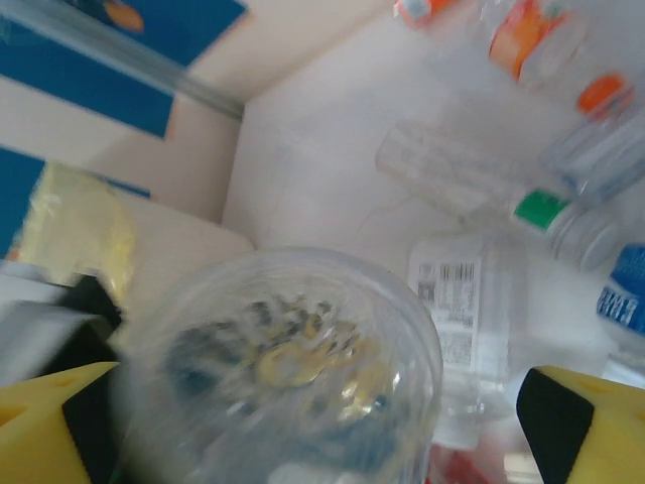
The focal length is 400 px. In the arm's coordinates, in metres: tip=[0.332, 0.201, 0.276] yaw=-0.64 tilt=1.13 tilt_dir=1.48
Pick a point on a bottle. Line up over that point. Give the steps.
Bottle: pixel (536, 39)
Where the gripper would land: (625, 404)
Offset right in the image ≈ 0.022 m (measured parallel to the ground, though from here the point appears left of the landing spot)
Offset up in the image ≈ 0.260 m
Image right, in the arm's axes = (cos(yaw), sin(yaw)) = (cos(-0.64), sin(-0.64)) = (0.802, -0.597)
Image up, in the arm's axes = (-sin(yaw), cos(yaw)) = (0.597, 0.802)
Move = offset right × image right + offset up × image up = 0.022 × (0.802, -0.597) + 0.260 × (0.597, 0.802) = (0.173, 0.195) m
Target = tip + move = (0.332, 0.201) + (0.173, 0.195) = (0.505, 0.396) m
Distance to move = √(0.173² + 0.195²) = 0.261 m
Lined up to begin with (within 0.02 m)? 0.261 ≥ 0.02, so no
